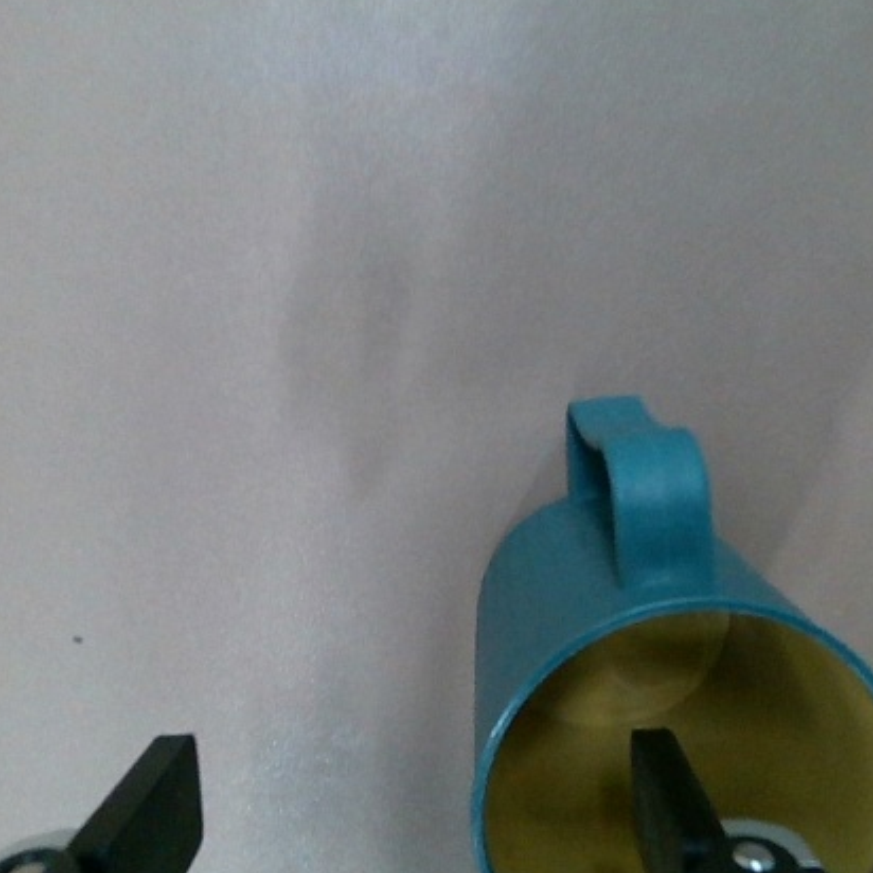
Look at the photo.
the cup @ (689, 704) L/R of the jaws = right
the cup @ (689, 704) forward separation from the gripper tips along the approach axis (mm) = 59
